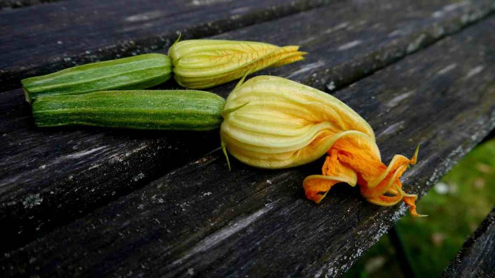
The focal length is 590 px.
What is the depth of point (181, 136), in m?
0.328
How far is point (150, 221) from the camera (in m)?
0.285
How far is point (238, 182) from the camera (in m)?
0.310
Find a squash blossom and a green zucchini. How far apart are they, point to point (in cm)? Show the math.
Squash blossom: pixel (308, 138), depth ≈ 30.1 cm
Green zucchini: pixel (133, 109), depth ≈ 31.3 cm
Offset in the image plane ≈ 9.3 cm
Depth offset = 31.3 - 30.1 = 1.2 cm
Straight-line distance = √(offset in the image plane² + depth offset²) = √(9.3² + 1.2²) = 9.4 cm
